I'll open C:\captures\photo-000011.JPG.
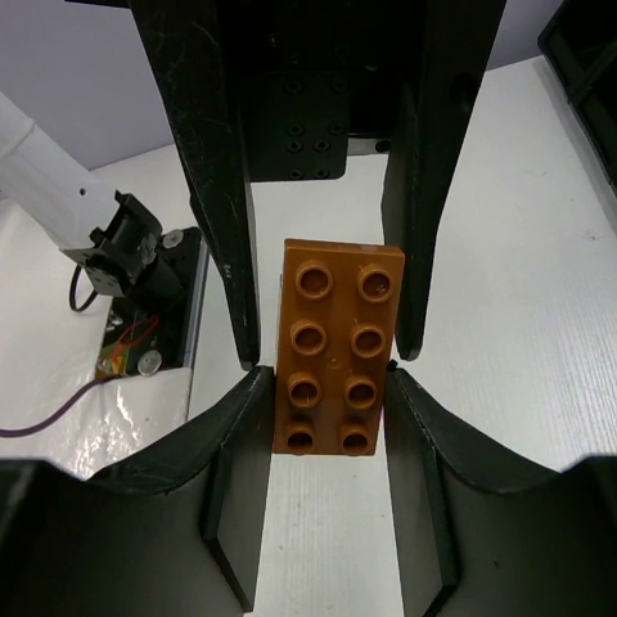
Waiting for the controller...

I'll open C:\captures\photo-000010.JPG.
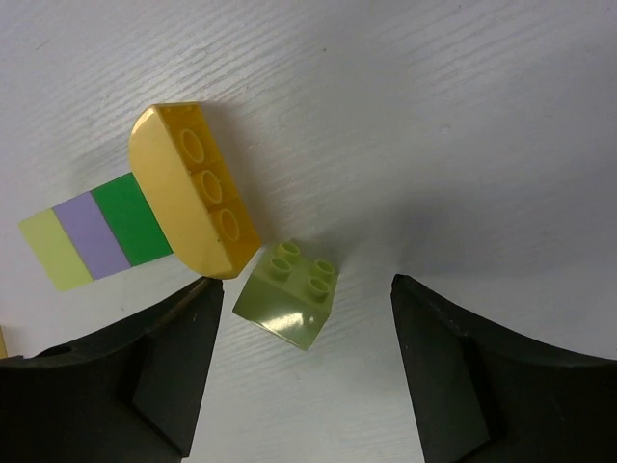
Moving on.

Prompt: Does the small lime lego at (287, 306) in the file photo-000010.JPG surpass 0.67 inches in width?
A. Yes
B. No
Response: A

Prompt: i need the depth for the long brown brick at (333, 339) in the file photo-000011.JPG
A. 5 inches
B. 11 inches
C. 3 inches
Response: A

